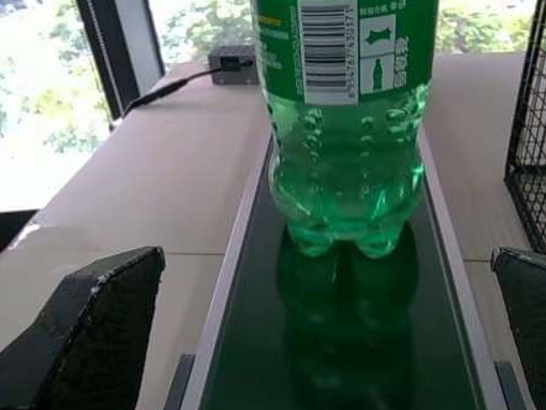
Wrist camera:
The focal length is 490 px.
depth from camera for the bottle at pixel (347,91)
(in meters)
0.159 metres.
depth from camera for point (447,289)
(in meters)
0.185 metres.
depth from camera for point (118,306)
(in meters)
0.076 metres.
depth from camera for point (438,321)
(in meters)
0.173 metres.
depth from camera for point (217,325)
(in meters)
0.181 metres.
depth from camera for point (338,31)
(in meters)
0.148 metres.
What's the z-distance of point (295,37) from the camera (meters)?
0.154 metres.
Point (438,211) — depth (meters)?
0.224 metres.
